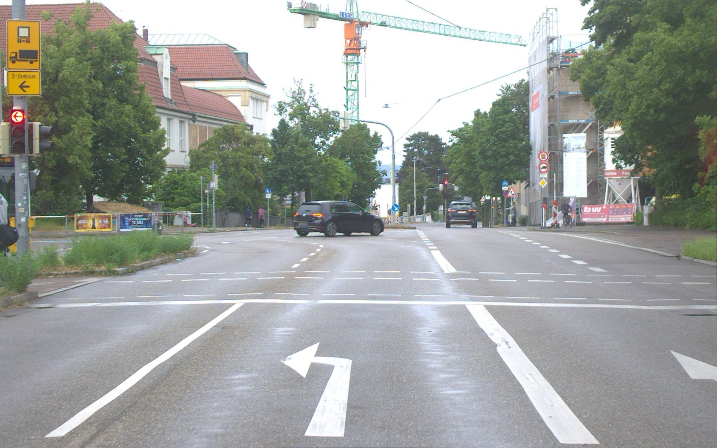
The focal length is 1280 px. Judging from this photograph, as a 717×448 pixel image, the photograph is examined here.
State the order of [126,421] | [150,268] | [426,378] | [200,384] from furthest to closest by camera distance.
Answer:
1. [150,268]
2. [426,378]
3. [200,384]
4. [126,421]

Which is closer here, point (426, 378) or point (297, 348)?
point (426, 378)

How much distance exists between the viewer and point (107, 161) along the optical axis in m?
74.8

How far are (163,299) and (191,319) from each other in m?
3.22

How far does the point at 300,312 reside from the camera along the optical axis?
55.4ft

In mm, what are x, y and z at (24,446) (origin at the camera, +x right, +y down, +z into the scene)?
(-2014, 1369, 7761)

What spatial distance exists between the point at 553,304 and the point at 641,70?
1525 inches

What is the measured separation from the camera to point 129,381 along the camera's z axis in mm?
10411

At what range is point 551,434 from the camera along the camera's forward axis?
27.2 ft

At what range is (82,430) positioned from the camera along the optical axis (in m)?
8.29

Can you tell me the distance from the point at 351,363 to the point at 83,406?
10.0 ft

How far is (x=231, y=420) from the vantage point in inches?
344

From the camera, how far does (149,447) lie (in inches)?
307

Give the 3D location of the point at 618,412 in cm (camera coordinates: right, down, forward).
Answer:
(189, 138, 919)

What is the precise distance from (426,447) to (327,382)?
104 inches

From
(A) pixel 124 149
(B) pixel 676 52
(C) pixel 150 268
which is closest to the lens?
(C) pixel 150 268

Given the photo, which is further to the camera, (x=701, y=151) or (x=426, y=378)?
(x=701, y=151)

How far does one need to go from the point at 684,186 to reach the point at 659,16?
385 inches

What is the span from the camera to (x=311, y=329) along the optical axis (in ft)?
47.9

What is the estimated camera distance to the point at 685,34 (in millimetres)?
52144

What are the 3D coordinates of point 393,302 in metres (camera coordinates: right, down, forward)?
(0.53, 1.18, 18.12)

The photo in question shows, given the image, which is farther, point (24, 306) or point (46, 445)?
point (24, 306)

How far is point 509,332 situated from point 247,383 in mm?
4583
